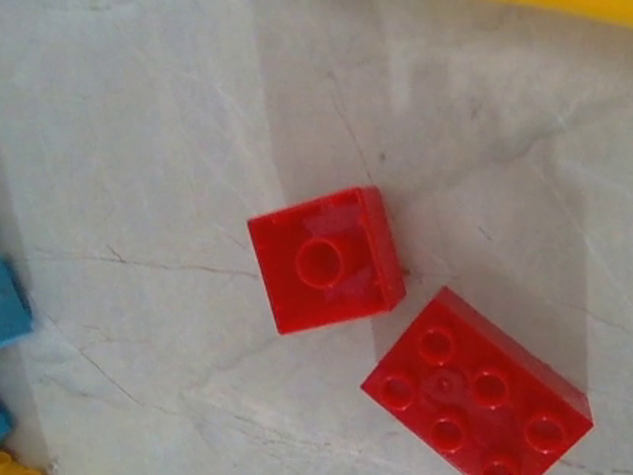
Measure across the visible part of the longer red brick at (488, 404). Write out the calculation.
Physical size ≈ 4.7 cm
Edge pixels: (403, 334), (556, 461)
Apparent size = √((556 - 403)² + (461 - 334)²) = 199 px
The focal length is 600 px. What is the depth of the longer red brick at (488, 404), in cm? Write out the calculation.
Depth = focal length · physical size / apparent size = 600 · 4.7 / 199 = 14.2 cm
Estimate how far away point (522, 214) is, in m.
0.153
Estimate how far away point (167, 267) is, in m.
0.195
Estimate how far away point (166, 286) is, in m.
0.196
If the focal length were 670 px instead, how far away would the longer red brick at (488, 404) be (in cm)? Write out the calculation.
Depth = focal length · physical size / apparent size = 670 · 4.7 / 199 = 15.8 cm
